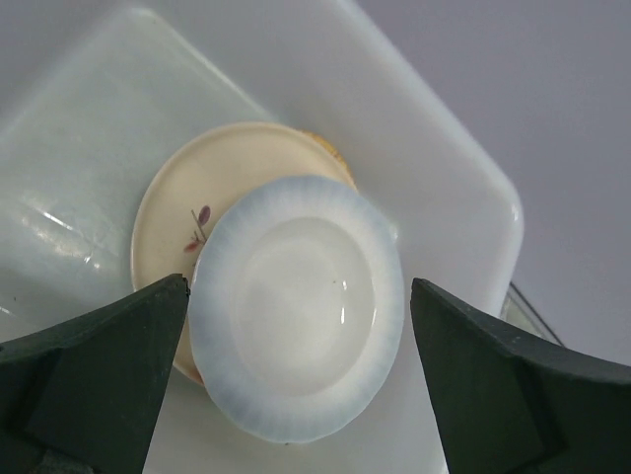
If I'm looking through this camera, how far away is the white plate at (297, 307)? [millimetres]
About 292 millimetres.

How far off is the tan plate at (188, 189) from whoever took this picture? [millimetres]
About 270 millimetres.

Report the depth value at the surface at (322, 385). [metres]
About 0.278 metres.

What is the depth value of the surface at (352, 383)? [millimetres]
About 287 millimetres.

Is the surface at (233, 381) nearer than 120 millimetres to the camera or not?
No.

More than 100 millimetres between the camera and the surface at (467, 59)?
Yes.

